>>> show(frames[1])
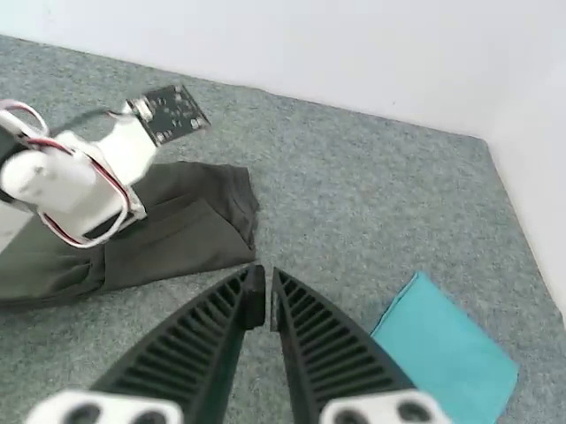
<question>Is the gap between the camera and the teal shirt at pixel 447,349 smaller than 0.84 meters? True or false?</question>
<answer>true</answer>
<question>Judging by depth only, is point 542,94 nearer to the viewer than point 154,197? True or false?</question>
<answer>false</answer>
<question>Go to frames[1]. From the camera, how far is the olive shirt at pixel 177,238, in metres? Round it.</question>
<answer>approximately 0.40 meters</answer>
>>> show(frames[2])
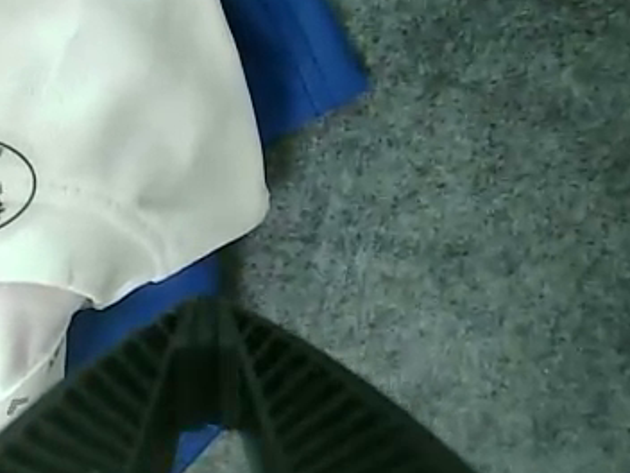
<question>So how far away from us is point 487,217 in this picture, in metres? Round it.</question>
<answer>approximately 0.24 meters</answer>
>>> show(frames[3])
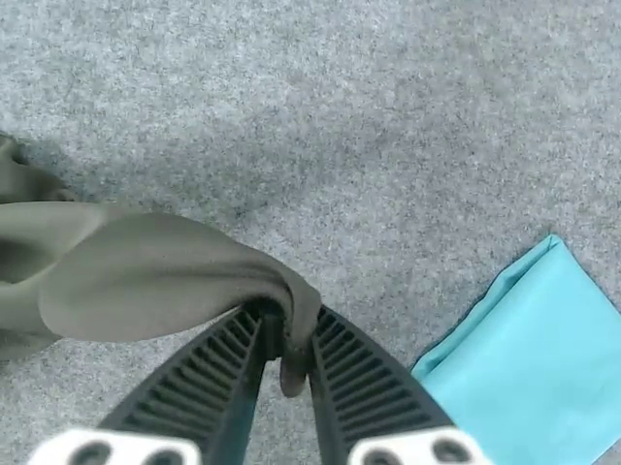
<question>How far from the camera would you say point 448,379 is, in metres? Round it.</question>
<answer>approximately 0.28 meters</answer>
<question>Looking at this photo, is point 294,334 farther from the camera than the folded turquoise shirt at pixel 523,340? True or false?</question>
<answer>false</answer>
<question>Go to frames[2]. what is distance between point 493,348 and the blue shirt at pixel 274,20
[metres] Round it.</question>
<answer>approximately 0.12 meters</answer>
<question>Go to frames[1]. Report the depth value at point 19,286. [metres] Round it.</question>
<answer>approximately 0.34 meters</answer>
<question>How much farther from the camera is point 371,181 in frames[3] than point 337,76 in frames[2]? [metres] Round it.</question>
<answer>0.07 meters</answer>
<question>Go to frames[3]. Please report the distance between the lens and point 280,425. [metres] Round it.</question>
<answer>approximately 0.28 meters</answer>
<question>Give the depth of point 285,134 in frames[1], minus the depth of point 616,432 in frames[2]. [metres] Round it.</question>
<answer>0.27 meters</answer>
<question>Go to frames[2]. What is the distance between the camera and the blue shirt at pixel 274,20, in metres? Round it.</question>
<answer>approximately 0.22 meters</answer>
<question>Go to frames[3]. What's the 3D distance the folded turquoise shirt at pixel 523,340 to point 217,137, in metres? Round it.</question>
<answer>approximately 0.24 meters</answer>
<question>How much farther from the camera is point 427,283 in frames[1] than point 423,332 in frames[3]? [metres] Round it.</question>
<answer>0.14 meters</answer>
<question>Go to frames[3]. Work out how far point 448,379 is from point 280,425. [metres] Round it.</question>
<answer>approximately 0.11 meters</answer>
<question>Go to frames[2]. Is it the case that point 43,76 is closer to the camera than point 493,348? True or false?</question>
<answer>true</answer>
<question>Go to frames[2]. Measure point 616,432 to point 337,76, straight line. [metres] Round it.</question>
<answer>approximately 0.14 meters</answer>
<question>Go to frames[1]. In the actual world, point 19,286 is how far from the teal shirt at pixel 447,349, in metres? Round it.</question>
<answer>approximately 0.40 meters</answer>
